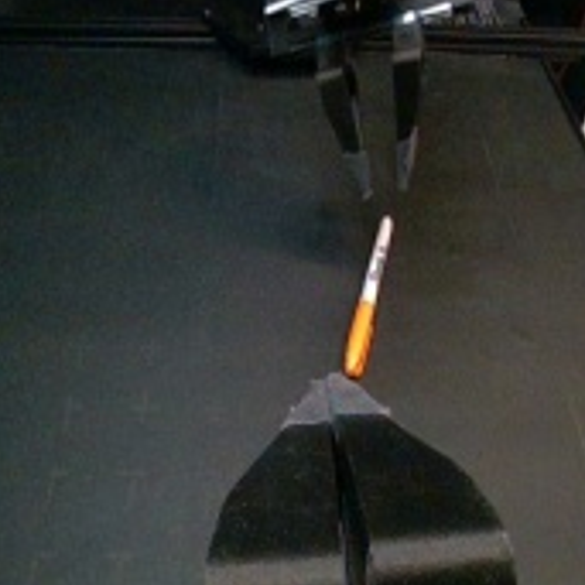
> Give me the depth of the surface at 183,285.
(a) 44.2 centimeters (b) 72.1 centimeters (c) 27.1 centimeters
(a)
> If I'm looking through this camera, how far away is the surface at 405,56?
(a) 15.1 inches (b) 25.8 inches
(a)
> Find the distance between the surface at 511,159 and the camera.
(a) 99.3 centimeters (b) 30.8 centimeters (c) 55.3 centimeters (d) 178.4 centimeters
(c)
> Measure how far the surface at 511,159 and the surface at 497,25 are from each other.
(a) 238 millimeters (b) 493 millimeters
(a)
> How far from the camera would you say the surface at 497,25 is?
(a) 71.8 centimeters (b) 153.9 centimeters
(a)
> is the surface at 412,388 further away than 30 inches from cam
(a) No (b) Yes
(a)
